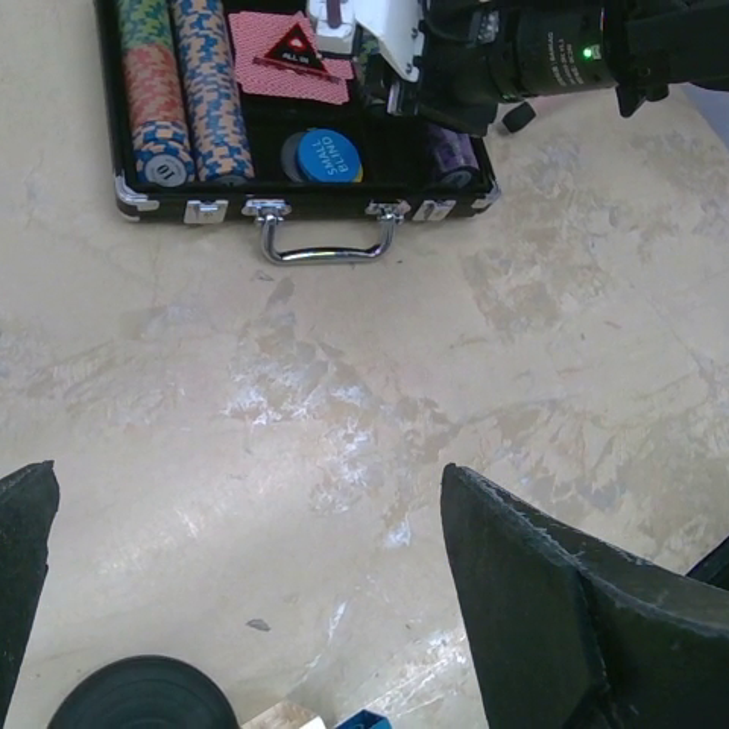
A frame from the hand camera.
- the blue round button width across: 50 mm
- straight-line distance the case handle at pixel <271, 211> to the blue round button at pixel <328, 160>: 77 mm
